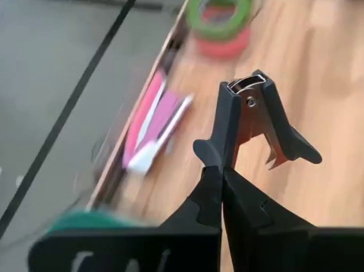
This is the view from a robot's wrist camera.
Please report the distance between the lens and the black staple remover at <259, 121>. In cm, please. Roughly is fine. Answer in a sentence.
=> From the viewpoint of this photo, the black staple remover at <259, 121> is 12 centimetres away.
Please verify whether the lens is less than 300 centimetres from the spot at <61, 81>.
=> yep
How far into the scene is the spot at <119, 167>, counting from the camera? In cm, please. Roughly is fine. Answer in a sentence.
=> The z-distance from the camera to the spot at <119, 167> is 44 centimetres.
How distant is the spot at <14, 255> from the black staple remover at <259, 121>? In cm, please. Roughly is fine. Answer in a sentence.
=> The straight-line distance between the black staple remover at <259, 121> and the spot at <14, 255> is 166 centimetres.
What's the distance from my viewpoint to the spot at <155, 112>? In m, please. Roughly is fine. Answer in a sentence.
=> The range from the camera to the spot at <155, 112> is 0.43 metres.
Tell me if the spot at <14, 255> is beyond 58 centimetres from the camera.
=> yep
